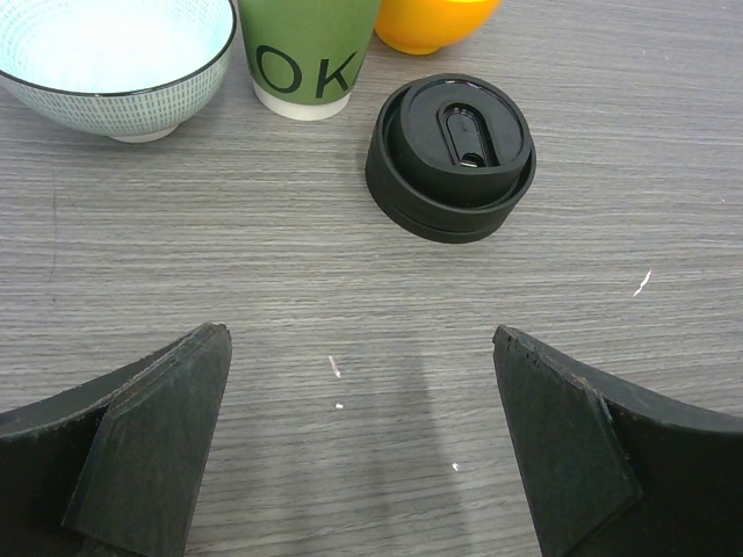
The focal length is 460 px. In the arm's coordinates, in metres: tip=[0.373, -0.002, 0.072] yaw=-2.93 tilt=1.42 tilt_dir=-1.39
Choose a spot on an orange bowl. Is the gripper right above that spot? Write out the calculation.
Orange bowl: pixel (413, 26)
Where the gripper would land: (342, 391)
Offset right in the picture ≈ 0.034 m
Offset up in the picture ≈ 0.218 m
Picture right, in the arm's axes = (cos(yaw), sin(yaw)) = (cos(-2.93), sin(-2.93)) = (-0.978, -0.210)
Picture up, in the arm's axes = (-sin(yaw), cos(yaw)) = (0.210, -0.978)
Move = offset right × picture right + offset up × picture up = 0.034 × (-0.978, -0.210) + 0.218 × (0.210, -0.978) = (0.013, -0.220) m
New position = tip + move = (0.373, -0.002) + (0.013, -0.220) = (0.386, -0.222) m
Distance to move = √(0.013² + (-0.220)²) = 0.220 m
Lined up (within 0.02 m)? 0.220 ≥ 0.02, so no
